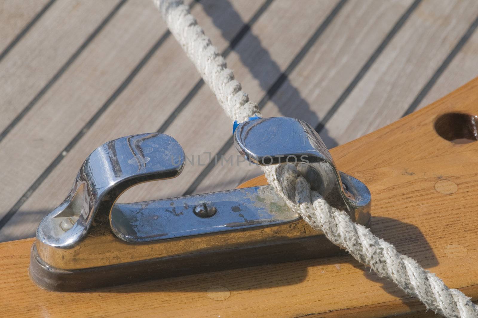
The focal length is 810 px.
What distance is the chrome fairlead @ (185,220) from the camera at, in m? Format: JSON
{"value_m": 0.421}
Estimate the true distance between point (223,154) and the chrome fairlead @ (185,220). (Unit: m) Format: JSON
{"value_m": 0.203}
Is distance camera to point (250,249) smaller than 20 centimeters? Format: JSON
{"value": false}
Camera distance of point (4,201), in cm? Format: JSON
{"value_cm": 58.1}
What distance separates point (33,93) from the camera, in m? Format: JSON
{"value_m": 0.629}
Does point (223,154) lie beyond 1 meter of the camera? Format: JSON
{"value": false}
